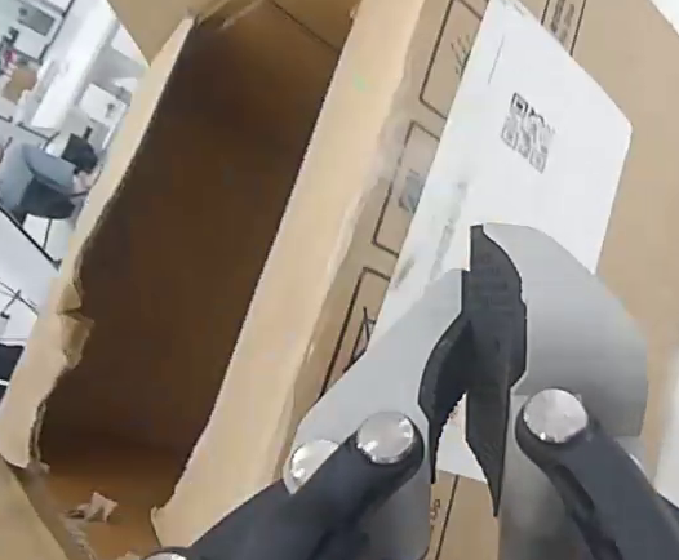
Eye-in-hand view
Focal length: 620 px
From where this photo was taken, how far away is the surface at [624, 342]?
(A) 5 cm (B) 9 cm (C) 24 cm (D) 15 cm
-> (B)
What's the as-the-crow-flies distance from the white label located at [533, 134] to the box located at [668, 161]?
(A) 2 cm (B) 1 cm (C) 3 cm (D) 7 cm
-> (D)
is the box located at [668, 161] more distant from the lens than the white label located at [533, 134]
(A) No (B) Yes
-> (B)
